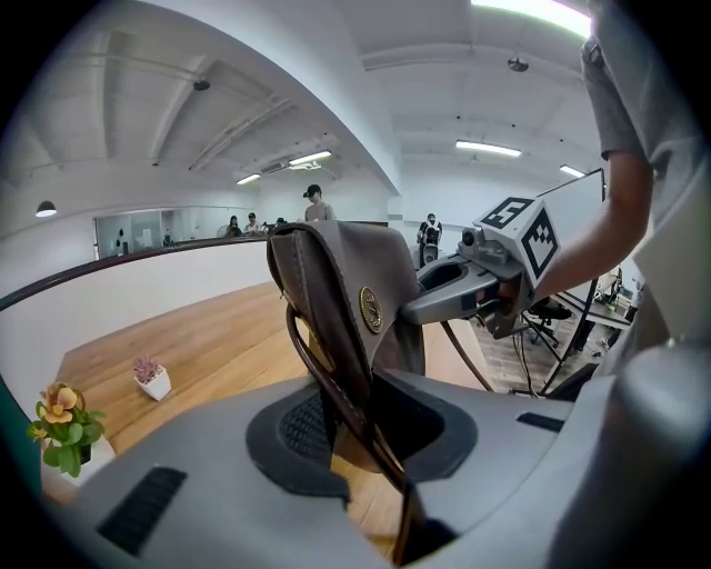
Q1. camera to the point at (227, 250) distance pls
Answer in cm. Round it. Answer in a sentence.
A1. Seen from the camera, the point at (227, 250) lies at a depth of 67 cm.

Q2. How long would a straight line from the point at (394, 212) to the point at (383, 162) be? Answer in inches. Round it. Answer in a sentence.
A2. The distance separating the point at (394, 212) and the point at (383, 162) is roughly 68 in.

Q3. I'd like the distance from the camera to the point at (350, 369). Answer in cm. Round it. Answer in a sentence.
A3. The distance between the lens and the point at (350, 369) is 9 cm.

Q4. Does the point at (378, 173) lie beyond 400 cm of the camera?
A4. Nope.

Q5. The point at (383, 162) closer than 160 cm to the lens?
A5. Nope.

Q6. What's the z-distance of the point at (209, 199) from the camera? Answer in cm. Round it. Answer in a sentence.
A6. Looking through the camera, the point at (209, 199) is about 408 cm away.

